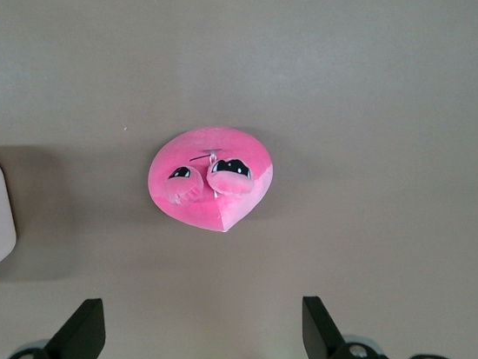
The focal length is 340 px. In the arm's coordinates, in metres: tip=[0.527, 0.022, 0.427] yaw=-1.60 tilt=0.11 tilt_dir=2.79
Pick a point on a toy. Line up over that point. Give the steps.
Toy: pixel (211, 175)
Where the gripper would land: (222, 186)
Offset right in the picture ≈ -0.013 m
Offset up in the picture ≈ 0.012 m
Picture right, in the arm's axes = (cos(yaw), sin(yaw)) = (cos(-1.60), sin(-1.60)) = (-0.029, -1.000)
Picture up, in the arm's axes = (-sin(yaw), cos(yaw)) = (1.000, -0.029)
Move = offset right × picture right + offset up × picture up = -0.013 × (-0.029, -1.000) + 0.012 × (1.000, -0.029) = (0.012, 0.013) m
Goal = tip + move = (0.527, 0.022) + (0.012, 0.013) = (0.539, 0.035) m
Length of the move = √(0.012² + 0.013²) = 0.018 m
Already lined up (within 0.02 m)? 0.018 < 0.02, so yes
